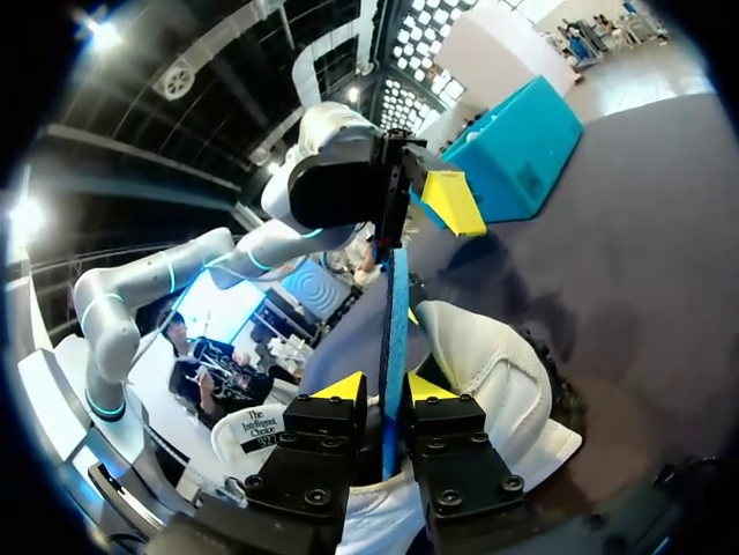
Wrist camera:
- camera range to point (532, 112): 270mm.
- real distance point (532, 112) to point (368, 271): 1806mm.
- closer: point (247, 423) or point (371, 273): Point (247, 423).
